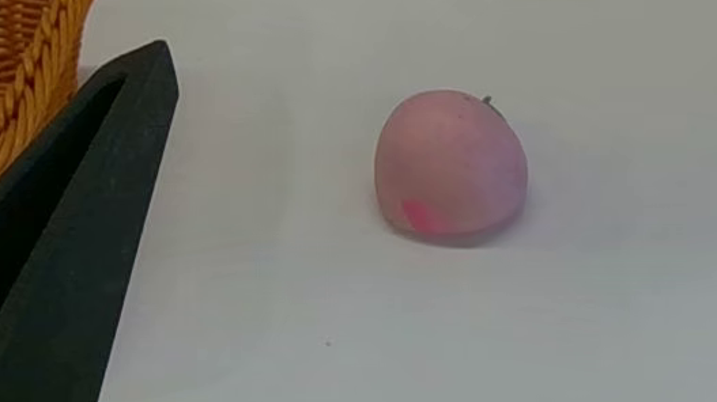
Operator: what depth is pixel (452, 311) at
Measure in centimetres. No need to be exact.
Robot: About 33 centimetres.
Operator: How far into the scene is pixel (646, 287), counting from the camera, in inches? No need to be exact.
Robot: About 13 inches.
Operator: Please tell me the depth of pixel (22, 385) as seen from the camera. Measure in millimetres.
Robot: About 81 millimetres.
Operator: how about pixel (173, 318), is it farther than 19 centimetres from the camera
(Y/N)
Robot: Y.
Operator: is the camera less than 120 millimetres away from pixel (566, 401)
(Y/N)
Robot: N.
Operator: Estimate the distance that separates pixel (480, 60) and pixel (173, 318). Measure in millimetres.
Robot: About 204 millimetres.
